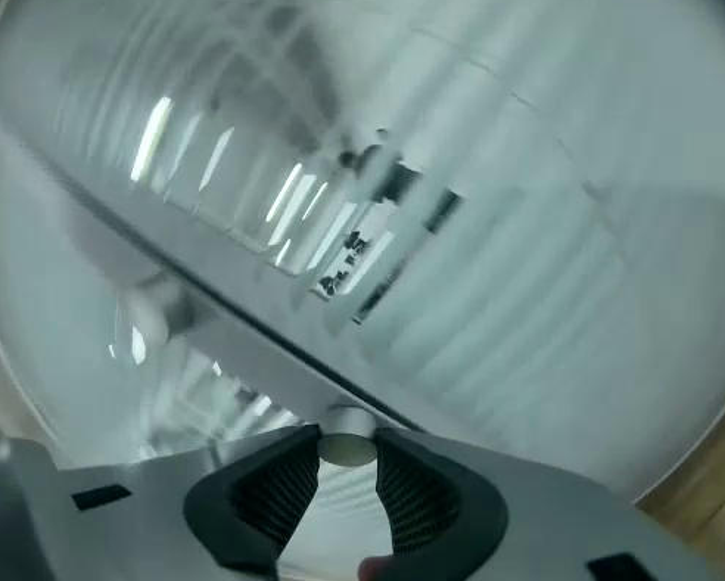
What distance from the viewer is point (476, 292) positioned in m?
0.096

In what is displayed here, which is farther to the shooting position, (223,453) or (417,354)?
(417,354)

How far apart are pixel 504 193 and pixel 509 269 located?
0.107 feet

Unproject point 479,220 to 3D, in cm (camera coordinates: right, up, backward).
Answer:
(4.9, 3.0, -8.8)

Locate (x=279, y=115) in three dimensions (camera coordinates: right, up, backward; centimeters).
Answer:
(-3.4, 7.5, -8.0)

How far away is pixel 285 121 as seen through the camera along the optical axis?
0.081 meters

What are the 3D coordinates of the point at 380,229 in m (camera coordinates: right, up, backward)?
(0.008, 0.026, -0.093)

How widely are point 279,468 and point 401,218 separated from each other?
0.366 ft

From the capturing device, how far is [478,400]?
0.113m

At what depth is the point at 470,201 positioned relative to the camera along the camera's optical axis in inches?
3.38

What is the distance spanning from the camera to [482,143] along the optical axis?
0.078 meters

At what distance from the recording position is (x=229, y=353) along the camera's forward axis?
9.4 centimetres

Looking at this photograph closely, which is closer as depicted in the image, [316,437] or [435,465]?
[435,465]

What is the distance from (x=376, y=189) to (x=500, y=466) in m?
0.114

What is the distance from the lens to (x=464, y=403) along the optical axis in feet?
0.373

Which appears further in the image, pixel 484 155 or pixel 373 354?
pixel 373 354

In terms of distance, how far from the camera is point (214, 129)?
81 mm

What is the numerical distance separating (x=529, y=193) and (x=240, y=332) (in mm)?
138

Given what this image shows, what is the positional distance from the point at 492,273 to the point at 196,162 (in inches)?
5.84

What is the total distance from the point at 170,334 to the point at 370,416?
0.113 meters

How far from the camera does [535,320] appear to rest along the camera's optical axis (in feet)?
0.321
